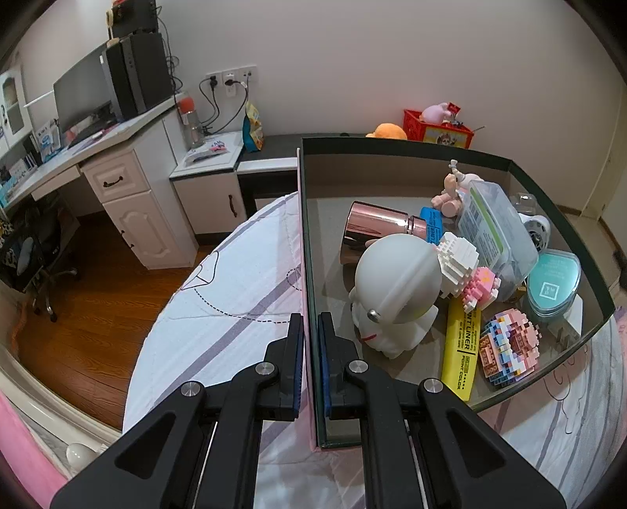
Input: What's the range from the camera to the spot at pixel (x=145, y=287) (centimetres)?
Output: 99.7 cm.
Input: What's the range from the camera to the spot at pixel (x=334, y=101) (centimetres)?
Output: 100.8 cm.
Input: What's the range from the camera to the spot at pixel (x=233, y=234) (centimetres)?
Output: 20.8 cm.
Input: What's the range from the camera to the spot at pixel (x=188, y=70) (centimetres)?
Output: 78.9 cm.
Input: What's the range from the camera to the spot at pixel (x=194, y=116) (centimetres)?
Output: 90.1 cm.
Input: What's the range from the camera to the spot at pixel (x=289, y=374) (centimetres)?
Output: 7.4 cm.
